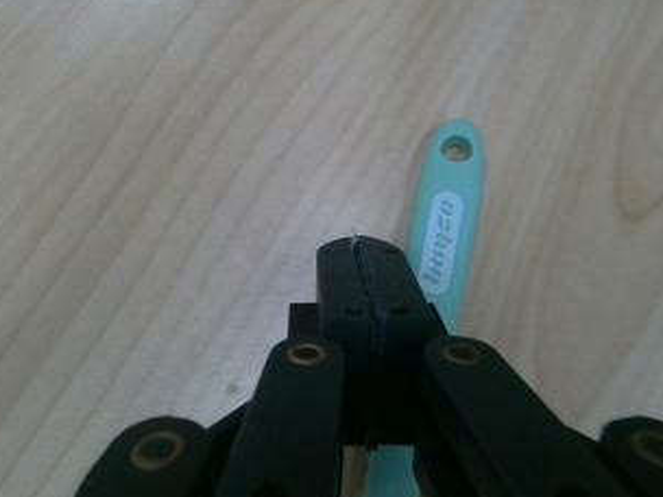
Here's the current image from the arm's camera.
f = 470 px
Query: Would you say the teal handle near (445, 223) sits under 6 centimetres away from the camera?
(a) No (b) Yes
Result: (a) No
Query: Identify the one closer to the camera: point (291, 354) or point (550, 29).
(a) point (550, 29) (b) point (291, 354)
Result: (b) point (291, 354)
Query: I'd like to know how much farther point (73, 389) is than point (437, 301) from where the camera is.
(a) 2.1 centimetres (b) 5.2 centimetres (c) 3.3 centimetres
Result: (a) 2.1 centimetres
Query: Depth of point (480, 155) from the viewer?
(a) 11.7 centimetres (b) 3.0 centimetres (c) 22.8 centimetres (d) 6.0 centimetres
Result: (a) 11.7 centimetres
